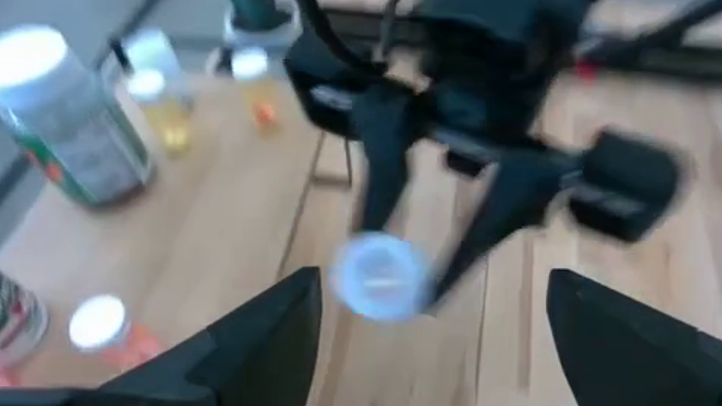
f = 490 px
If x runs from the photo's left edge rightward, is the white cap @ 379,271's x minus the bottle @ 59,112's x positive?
yes
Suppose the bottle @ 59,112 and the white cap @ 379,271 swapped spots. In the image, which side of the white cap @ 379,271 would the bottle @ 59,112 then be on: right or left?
right
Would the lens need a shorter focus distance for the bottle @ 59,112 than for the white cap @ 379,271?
no
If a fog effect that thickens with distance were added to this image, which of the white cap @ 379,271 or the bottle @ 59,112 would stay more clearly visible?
the white cap
